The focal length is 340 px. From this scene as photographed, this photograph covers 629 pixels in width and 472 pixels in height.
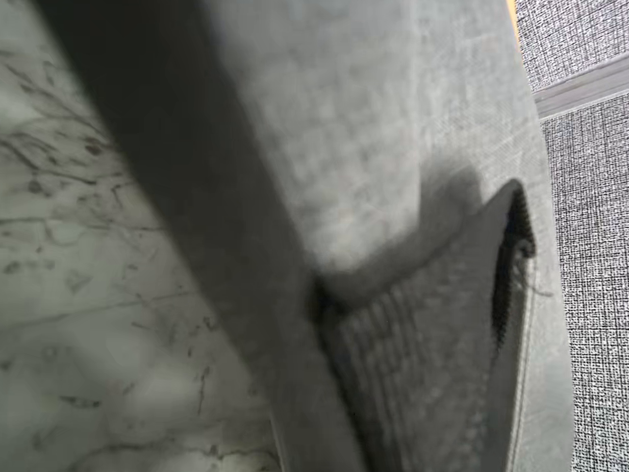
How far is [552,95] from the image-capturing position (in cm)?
54.9

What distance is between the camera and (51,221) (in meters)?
0.093

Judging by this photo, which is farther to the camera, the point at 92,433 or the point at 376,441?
the point at 92,433

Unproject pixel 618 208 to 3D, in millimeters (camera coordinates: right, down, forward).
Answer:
(443, -39, 436)

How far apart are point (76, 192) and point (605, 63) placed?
0.698m

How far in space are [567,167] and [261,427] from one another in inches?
23.84

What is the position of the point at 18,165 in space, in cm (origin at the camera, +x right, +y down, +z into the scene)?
(-6.5, -1.4, 9.1)

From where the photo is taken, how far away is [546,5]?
45.5 cm

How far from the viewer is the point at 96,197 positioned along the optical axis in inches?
3.93

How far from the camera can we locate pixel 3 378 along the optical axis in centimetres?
8.3

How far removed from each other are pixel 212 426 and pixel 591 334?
1.667ft

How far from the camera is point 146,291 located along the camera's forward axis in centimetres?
10.4

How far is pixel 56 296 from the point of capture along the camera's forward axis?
9.1cm

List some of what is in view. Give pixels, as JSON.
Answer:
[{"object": "grey strap", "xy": [407, 378]}]

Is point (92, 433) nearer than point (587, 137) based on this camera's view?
Yes

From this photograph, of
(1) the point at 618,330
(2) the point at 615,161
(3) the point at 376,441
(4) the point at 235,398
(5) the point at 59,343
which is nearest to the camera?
(3) the point at 376,441

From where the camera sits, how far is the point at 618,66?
0.482 m

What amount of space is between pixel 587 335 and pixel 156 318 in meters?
0.525
